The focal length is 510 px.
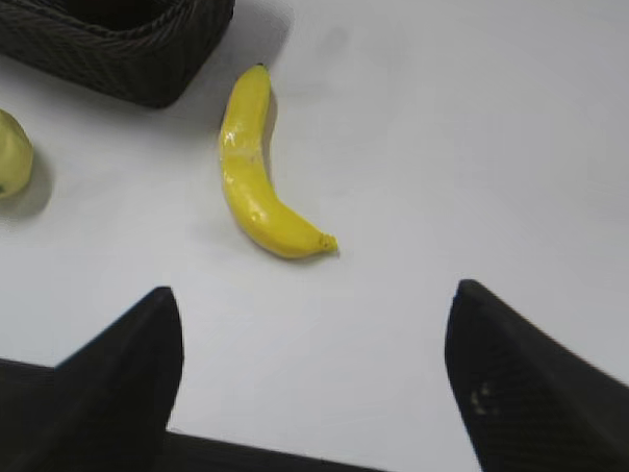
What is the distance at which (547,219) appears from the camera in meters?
0.385

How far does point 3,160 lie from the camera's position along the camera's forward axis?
0.353m

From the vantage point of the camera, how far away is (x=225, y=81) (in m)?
0.447

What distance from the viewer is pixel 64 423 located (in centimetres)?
7.0

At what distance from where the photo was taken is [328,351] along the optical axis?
33.8 cm

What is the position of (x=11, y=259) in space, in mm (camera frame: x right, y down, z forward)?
(-213, 17, 367)

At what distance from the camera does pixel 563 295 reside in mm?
357

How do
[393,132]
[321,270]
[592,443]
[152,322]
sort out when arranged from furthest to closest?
[393,132], [321,270], [152,322], [592,443]

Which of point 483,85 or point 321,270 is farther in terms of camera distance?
point 483,85

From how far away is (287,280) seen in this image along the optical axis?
36.0cm

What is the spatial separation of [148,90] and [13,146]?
0.339 feet

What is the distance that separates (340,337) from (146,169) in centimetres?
20.0

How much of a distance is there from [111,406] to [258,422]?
250 millimetres

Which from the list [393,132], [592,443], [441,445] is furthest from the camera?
[393,132]

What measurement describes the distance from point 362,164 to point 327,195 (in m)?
0.041

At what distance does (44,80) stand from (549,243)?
43.4 cm

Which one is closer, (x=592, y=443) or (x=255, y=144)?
(x=592, y=443)

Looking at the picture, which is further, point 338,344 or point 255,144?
point 255,144

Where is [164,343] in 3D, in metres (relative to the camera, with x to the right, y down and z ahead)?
(-0.031, 0.022, 0.107)

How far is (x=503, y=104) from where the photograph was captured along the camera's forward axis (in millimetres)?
438

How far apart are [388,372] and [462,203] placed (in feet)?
0.471

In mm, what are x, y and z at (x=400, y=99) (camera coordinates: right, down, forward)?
(75, -119, 440)

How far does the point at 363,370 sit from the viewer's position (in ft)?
1.090
